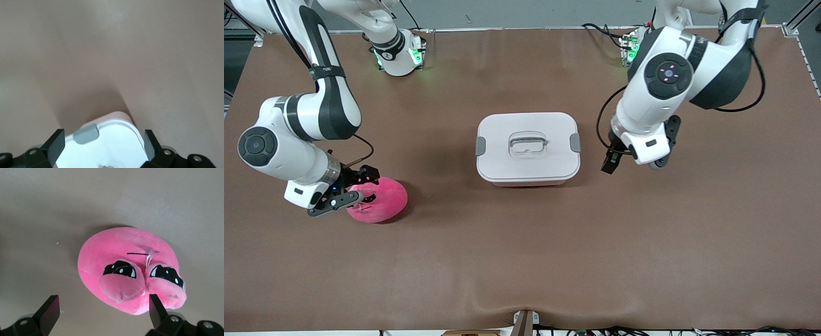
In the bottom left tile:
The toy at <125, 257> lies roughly 7 cm from the fingertips.
